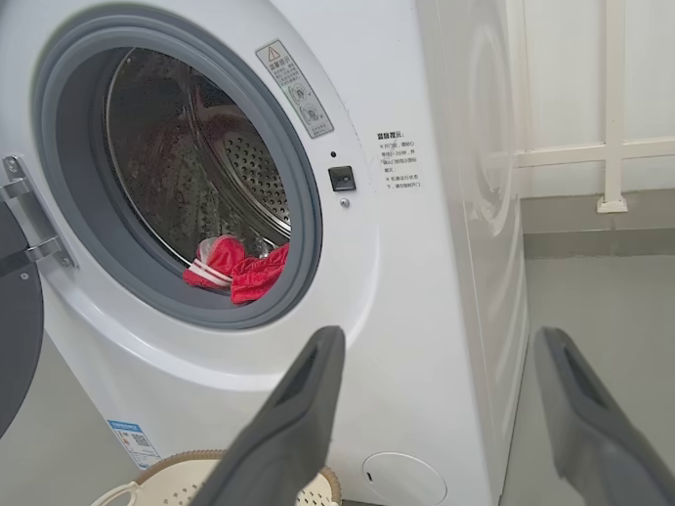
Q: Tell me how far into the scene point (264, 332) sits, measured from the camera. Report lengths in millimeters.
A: 561 millimetres
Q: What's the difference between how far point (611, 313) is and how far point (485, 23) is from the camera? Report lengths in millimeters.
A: 352 millimetres
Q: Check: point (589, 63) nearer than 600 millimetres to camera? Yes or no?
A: No
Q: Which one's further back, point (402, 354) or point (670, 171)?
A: Point (670, 171)
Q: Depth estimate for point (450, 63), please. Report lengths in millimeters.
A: 375 millimetres
